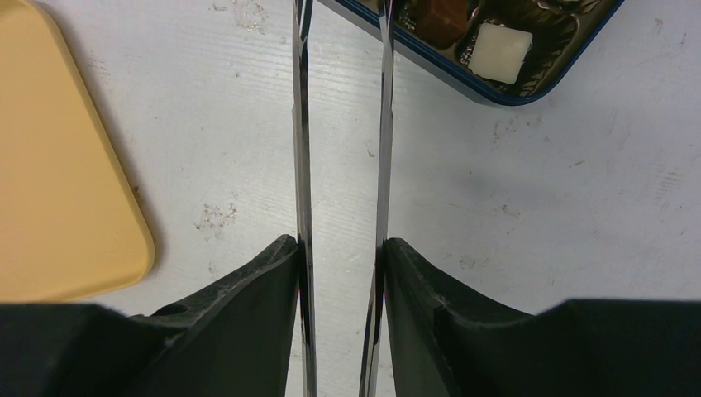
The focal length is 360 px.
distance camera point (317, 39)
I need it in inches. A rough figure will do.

9 in

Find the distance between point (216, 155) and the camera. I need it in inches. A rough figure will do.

10 in

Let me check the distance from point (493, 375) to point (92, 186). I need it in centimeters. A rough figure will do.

32 cm

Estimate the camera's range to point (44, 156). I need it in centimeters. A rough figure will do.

28 cm

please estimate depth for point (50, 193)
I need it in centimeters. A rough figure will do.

29 cm

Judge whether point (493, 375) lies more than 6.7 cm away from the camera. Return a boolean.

false

